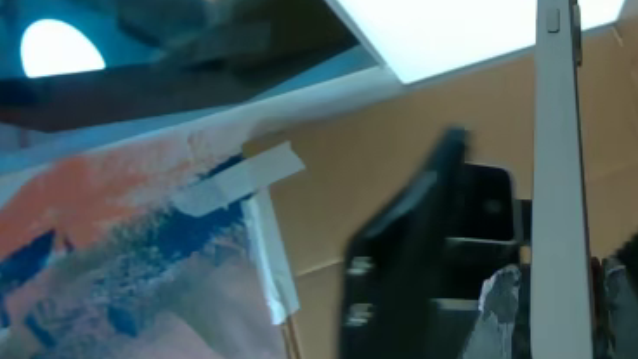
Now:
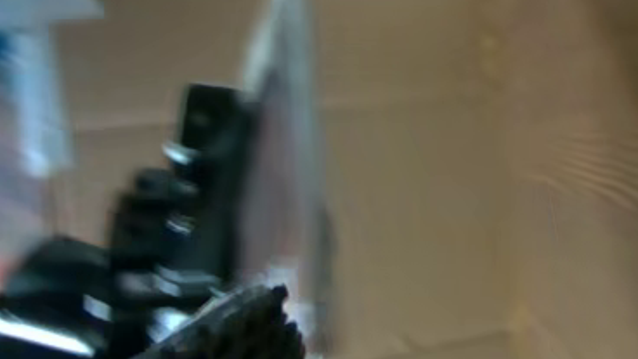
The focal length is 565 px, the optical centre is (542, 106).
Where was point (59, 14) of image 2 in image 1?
[275, 177]
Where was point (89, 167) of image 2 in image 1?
[315, 307]
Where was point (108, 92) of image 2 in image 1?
[319, 236]
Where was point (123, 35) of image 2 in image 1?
[323, 182]
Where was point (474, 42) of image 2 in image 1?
[628, 112]
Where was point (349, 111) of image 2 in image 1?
hidden
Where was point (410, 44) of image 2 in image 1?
hidden
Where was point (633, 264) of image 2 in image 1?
out of view
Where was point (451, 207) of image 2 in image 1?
out of view
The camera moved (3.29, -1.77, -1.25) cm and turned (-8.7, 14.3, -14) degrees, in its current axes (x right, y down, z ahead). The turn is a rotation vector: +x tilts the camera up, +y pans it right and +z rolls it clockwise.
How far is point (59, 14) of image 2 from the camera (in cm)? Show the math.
Same point in image 1: (275, 177)
Lens distortion: too large to triangulate
Depth by eye: about 70.4 cm
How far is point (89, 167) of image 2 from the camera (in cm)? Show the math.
Same point in image 1: (315, 307)
Lens distortion: too large to triangulate
Depth by eye: about 71.5 cm
